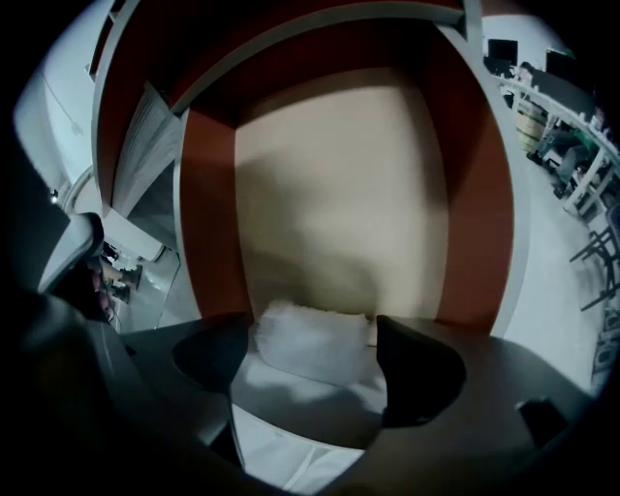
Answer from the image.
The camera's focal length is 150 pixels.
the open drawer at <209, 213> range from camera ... 10.2 cm
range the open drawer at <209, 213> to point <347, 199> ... 10.8 cm
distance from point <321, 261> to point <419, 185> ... 8.8 cm
